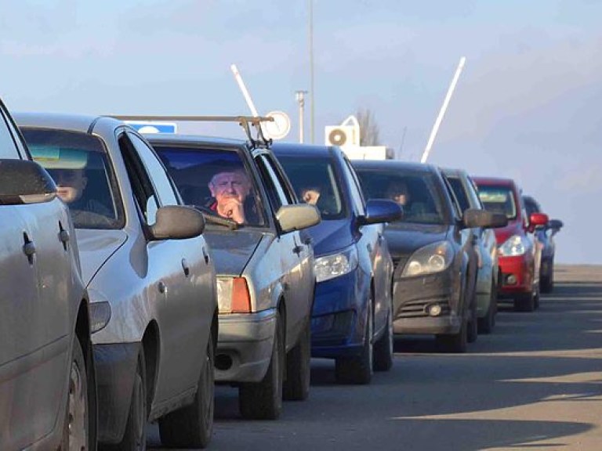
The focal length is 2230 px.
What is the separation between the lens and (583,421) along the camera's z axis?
41.9 feet

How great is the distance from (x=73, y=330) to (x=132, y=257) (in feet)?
6.18

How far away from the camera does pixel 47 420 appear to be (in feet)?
22.7

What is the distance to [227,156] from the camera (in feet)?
45.2

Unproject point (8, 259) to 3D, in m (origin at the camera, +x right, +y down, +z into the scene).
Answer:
(-0.83, 0.10, 6.32)

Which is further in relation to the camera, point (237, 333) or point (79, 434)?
point (237, 333)

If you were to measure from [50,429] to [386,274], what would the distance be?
10.7 meters

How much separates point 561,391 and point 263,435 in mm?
4155

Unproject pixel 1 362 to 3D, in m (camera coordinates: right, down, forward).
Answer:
(-0.83, 0.38, 6.15)

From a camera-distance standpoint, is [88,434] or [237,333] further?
[237,333]

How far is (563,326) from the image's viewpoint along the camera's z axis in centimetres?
2680

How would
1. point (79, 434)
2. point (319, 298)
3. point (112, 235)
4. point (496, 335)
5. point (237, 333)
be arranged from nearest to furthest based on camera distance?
point (79, 434), point (112, 235), point (237, 333), point (319, 298), point (496, 335)

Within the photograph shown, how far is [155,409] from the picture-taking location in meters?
9.49

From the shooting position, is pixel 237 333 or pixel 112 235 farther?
pixel 237 333

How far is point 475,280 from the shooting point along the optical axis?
21.8 m

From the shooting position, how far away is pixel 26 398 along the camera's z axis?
6.54m

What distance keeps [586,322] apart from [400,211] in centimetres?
1146

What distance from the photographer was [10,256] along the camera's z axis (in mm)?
6359

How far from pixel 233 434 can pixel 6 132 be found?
4.55 metres

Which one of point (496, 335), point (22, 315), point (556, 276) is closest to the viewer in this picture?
point (22, 315)

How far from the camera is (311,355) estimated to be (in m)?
15.4

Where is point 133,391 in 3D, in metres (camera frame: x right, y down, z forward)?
(-0.66, 0.66, 8.78)

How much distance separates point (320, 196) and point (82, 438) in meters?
9.15
